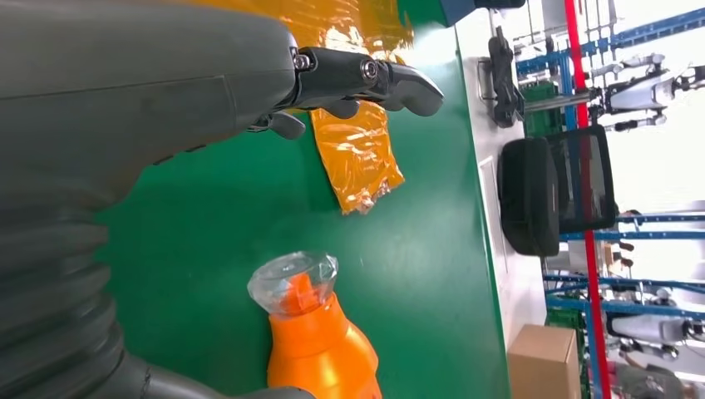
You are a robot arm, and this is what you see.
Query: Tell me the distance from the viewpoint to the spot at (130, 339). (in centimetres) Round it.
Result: approximately 18 centimetres
